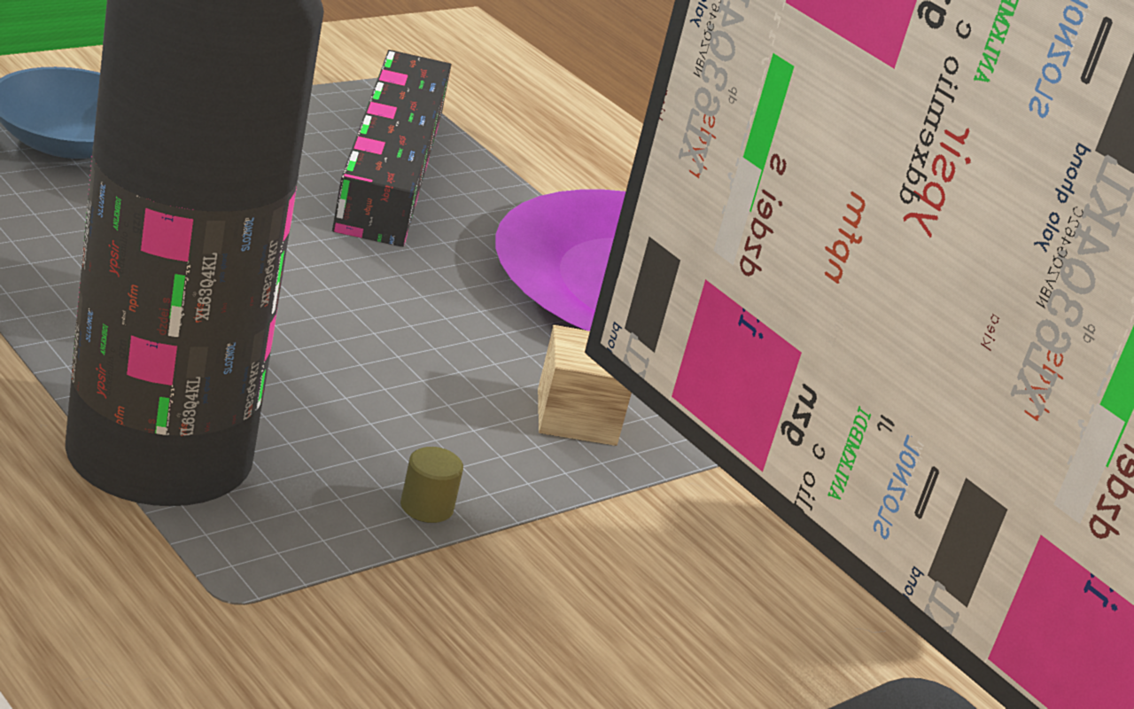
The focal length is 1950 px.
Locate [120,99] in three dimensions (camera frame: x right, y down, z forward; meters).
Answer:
(-0.182, -0.104, 0.793)

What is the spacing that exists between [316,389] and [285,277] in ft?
0.36

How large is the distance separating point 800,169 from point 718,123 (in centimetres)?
4.8

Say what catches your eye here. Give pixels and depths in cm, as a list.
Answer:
- box [392, 149]: 115.5 cm
- bowl [51, 109]: 117.4 cm

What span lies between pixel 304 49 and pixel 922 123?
0.830 ft

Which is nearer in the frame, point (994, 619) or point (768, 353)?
point (994, 619)

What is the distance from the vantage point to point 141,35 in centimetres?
77.3

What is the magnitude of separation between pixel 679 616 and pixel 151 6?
0.36m

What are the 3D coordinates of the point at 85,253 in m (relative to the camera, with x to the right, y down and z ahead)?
(-0.210, -0.044, 0.849)

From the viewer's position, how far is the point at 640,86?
124.57 inches

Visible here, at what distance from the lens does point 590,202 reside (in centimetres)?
120.6

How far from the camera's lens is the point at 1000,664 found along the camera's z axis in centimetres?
74.4

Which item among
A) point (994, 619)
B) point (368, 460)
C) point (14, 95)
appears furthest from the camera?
point (14, 95)

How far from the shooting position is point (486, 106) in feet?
4.35

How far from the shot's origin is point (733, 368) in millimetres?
826

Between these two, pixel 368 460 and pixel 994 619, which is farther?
pixel 368 460

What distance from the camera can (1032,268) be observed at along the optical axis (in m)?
0.70

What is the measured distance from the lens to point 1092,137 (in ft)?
2.19
